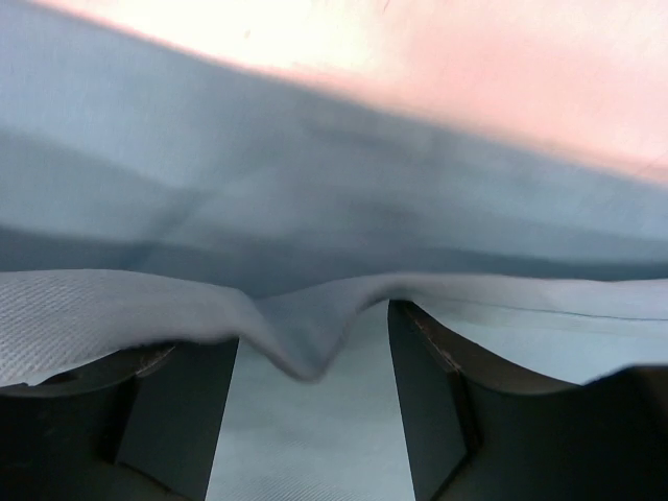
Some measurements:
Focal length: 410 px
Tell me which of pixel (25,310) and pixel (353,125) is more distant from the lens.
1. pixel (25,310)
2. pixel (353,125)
2.
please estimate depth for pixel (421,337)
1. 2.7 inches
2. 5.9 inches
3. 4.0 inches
3.
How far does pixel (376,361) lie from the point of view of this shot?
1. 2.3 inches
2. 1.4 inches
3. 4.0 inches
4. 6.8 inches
4.
